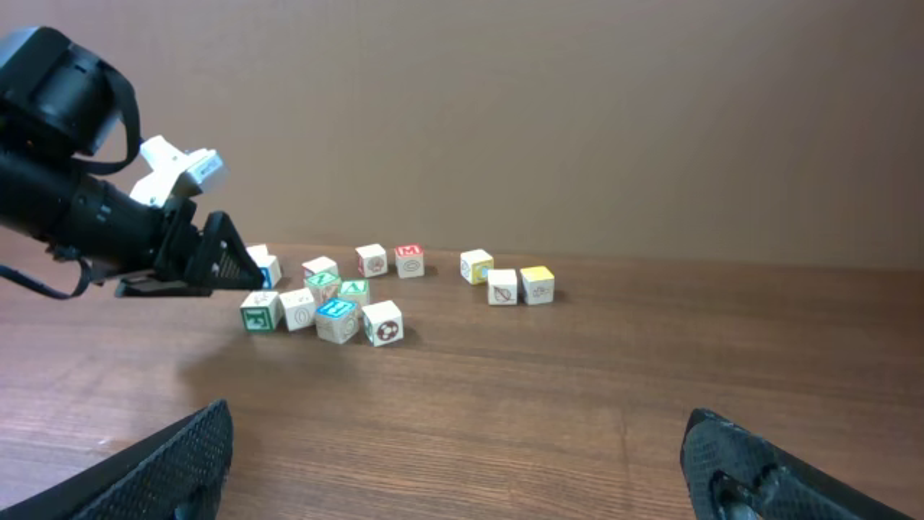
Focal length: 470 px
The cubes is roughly 1.6 in across.
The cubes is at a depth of 17.6 in.
